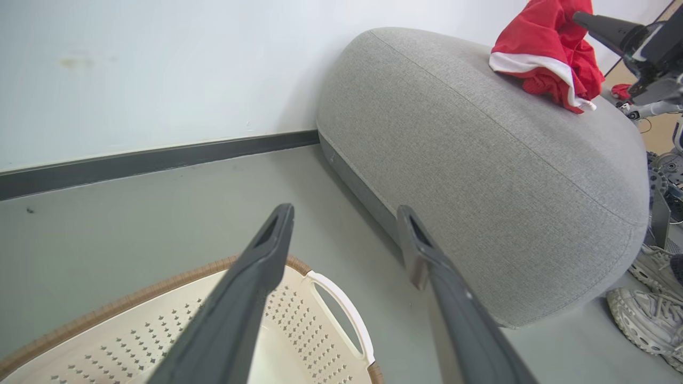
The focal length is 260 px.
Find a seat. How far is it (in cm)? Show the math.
Pixel: (480, 187)
Endpoints: (348, 45), (624, 270)
Span in pixels = √((624 − 348)² + (270 − 45)²) = 356 px
Physical span ≈ 50.3 cm
Distance = focal length × physical span ÷ span in pixels = 260 × 50.3 ÷ 356 = 36.7 cm
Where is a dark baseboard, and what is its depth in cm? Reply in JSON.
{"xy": [150, 162], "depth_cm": 44.3}
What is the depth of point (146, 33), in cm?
31.8
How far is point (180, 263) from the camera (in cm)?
37.6
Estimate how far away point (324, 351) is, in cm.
30.7
